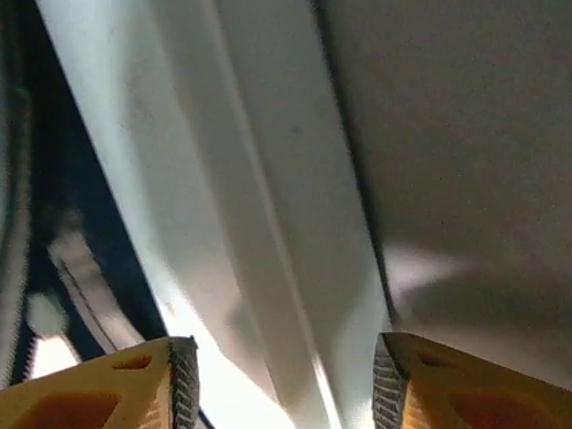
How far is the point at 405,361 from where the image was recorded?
81mm

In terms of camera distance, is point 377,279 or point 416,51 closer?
point 416,51

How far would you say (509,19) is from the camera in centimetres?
6.1

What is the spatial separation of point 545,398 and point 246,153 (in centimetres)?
5.1

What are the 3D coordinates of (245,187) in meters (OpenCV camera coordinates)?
(-0.006, -0.004, 0.075)

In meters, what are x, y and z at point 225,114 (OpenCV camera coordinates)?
(-0.008, -0.013, 0.070)

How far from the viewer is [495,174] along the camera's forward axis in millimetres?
74

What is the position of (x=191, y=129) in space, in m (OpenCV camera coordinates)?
(-0.013, -0.012, 0.071)

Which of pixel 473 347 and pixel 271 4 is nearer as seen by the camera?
pixel 271 4

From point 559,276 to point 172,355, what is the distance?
0.191 feet

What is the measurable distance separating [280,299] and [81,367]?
0.102 feet

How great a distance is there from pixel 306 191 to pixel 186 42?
29mm

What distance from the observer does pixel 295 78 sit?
0.08 meters

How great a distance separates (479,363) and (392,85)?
0.04m

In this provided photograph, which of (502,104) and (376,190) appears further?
(376,190)

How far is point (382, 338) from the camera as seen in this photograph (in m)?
0.09

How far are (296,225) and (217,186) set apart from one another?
0.01m

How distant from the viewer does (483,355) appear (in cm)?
9.3

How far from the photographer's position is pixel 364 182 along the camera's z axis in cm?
9.5

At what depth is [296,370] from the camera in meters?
0.09

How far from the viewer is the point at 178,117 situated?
72mm
